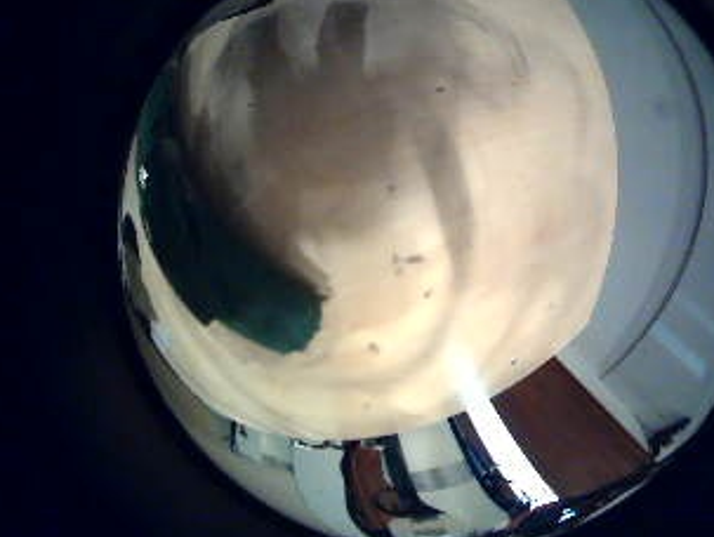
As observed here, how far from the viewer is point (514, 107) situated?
0.112 ft

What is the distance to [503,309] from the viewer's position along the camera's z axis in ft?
0.30

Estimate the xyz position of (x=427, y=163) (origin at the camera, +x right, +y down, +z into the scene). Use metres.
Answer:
(0.025, -0.040, 0.056)

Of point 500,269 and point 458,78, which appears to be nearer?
point 458,78

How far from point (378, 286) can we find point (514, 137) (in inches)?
3.83

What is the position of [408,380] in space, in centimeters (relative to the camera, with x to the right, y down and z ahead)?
(3.3, 9.3, 13.3)

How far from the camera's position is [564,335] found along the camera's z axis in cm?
12.3

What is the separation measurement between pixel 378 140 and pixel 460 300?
90 millimetres

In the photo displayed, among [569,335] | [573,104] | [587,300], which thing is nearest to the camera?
[573,104]

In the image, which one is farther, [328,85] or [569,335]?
[569,335]

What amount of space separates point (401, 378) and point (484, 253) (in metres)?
0.12

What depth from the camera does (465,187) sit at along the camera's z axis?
58 mm

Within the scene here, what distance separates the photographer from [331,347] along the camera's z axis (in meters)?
0.11

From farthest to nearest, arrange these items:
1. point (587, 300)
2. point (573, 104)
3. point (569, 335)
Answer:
1. point (569, 335)
2. point (587, 300)
3. point (573, 104)

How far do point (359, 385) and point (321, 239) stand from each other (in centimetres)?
12.1

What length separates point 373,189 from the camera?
0.212 ft

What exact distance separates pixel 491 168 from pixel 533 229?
48 mm

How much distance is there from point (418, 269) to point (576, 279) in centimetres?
16.0

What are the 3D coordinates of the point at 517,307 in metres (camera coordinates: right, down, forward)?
(0.108, 0.035, 0.091)

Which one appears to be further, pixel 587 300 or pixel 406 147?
pixel 587 300

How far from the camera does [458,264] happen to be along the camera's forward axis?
7.7 cm

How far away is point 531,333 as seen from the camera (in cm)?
10.9

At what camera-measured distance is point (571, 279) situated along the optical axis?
0.08 meters
